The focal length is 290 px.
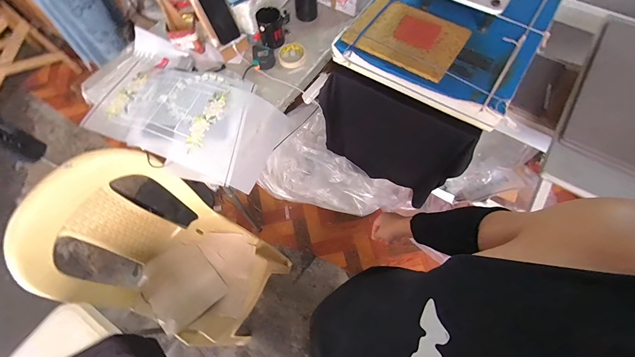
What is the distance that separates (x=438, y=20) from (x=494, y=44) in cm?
14.7

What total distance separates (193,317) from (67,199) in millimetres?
516

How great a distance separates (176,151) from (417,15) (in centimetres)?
74.1

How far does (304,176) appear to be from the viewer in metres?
1.250

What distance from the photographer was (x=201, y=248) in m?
1.087

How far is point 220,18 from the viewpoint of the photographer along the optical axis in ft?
3.105

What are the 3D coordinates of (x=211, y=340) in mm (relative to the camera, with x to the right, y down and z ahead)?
(-349, 532, 965)

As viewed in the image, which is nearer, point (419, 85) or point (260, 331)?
point (419, 85)

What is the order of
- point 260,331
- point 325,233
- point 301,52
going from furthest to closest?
point 325,233
point 260,331
point 301,52

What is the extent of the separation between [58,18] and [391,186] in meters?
1.650

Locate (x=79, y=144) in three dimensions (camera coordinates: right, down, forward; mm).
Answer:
(-1691, -243, 2086)

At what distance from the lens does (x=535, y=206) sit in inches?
58.45

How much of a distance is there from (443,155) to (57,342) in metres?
1.069

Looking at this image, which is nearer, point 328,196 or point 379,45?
point 379,45

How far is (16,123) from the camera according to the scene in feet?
6.729

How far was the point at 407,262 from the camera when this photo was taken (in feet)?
4.902

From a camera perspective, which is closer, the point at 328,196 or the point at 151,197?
the point at 328,196

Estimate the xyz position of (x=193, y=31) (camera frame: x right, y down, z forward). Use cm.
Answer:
(-42.3, -50.0, 99.7)

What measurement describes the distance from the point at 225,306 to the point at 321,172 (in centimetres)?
62.5

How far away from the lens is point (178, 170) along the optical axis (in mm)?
842

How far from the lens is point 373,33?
0.722m

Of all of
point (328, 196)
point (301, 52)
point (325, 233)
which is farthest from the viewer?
point (325, 233)

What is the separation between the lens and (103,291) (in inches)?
35.51
